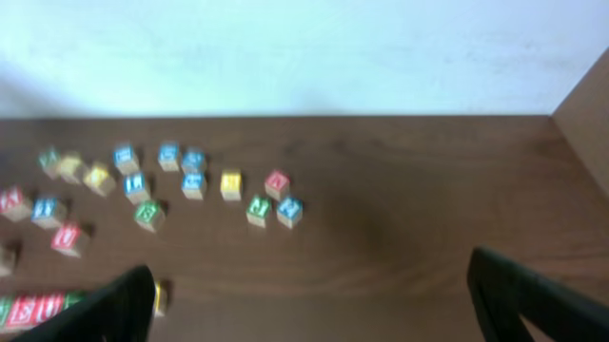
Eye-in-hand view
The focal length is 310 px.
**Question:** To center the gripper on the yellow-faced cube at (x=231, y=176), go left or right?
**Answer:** left

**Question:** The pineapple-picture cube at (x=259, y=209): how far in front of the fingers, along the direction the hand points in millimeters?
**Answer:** 332

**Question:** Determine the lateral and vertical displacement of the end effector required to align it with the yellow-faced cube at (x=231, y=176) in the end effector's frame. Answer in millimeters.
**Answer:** left: 117 / down: 149

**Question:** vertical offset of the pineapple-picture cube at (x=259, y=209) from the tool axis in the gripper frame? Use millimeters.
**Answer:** down: 181

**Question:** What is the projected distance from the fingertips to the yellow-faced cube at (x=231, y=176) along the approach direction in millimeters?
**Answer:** 383

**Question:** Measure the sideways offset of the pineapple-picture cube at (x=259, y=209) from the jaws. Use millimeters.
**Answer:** left: 67

